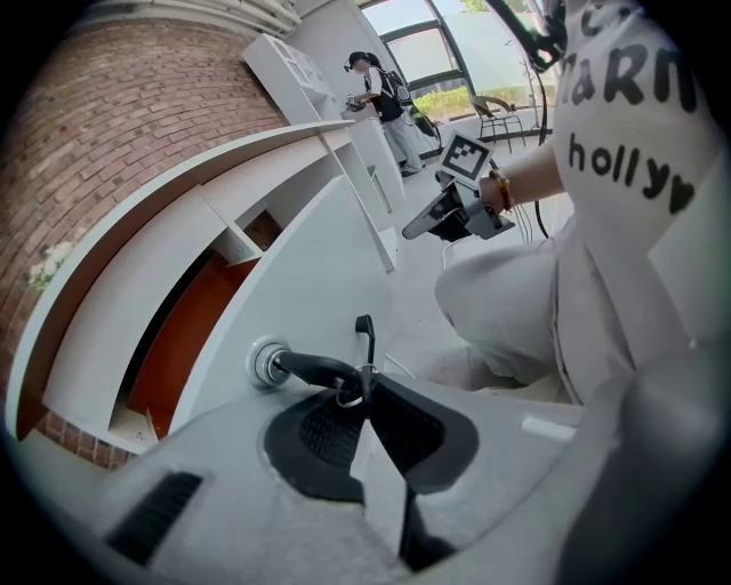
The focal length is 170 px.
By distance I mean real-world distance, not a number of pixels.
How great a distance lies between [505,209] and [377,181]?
123.6 cm

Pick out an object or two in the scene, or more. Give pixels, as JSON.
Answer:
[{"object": "round lock", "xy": [268, 363]}, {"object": "black-headed key", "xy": [312, 368]}, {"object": "person", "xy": [382, 90]}]

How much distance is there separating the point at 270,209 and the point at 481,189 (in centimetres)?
87.9

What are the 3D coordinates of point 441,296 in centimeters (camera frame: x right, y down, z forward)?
(15.5, 1.9, 34.1)

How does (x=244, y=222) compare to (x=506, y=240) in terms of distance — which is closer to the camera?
(x=244, y=222)

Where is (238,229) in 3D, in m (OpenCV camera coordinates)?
(-0.199, -0.090, 0.223)

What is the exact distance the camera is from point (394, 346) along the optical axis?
2.176 ft

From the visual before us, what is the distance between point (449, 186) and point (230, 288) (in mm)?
393

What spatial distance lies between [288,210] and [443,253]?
812 mm

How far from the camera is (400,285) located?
85.6cm

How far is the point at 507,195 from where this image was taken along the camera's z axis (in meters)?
0.201

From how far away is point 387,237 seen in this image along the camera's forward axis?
3.493 feet

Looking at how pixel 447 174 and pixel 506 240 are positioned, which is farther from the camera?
pixel 506 240

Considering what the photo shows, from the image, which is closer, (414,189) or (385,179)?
(385,179)

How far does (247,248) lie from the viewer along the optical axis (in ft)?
0.782

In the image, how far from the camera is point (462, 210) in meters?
0.249

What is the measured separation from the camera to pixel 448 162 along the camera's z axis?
19.7 cm

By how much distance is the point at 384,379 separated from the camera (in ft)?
0.311
